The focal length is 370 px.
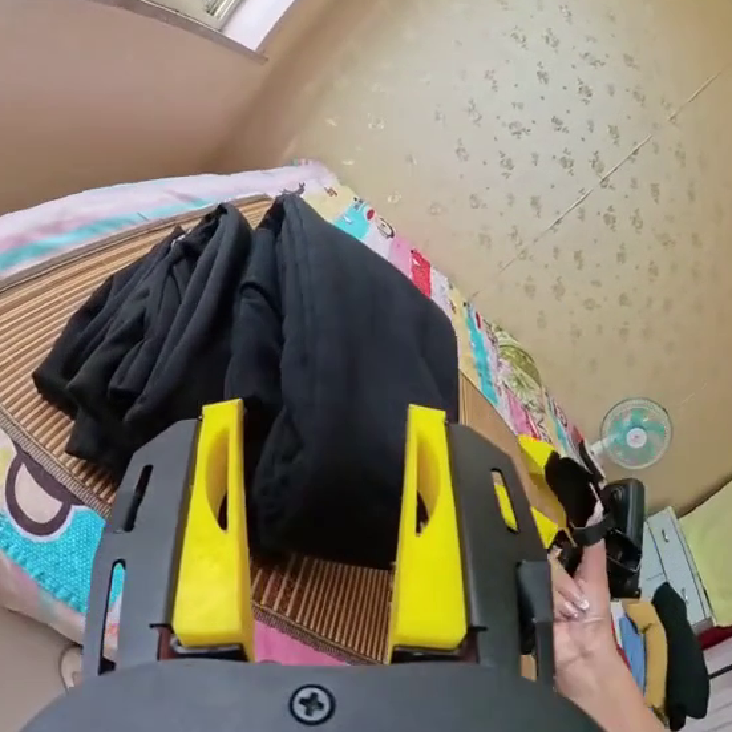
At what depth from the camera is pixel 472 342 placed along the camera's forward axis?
5.294 feet

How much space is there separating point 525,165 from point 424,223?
0.59 metres

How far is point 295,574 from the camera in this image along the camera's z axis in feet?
1.17

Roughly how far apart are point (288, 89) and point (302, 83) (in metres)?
0.08

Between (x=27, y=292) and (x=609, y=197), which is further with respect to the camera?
(x=609, y=197)

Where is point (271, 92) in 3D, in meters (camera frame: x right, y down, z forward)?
(-0.445, -1.422, 1.623)

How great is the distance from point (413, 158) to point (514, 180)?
0.50m

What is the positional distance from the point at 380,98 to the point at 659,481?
296.1 centimetres

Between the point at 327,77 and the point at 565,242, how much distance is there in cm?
142.8

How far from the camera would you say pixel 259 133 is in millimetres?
1733

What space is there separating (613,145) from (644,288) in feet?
2.51

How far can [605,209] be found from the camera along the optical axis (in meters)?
1.62

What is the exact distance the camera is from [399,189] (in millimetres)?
1784

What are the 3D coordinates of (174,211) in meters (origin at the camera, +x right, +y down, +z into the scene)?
(-0.336, -0.287, 0.596)

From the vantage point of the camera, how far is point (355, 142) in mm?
1708

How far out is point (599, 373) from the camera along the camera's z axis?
6.509ft

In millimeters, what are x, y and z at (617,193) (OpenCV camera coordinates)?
(1267, -896, 1567)

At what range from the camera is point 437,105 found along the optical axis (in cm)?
156.7

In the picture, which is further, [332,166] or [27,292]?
[332,166]

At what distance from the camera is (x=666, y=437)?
1.66m
